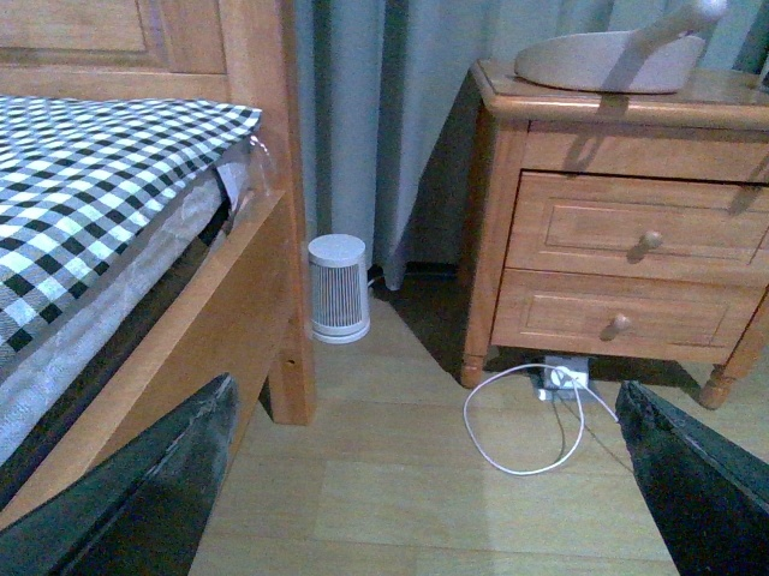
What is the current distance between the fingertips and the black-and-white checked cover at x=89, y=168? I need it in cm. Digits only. 29.2
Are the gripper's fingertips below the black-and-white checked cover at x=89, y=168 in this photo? yes
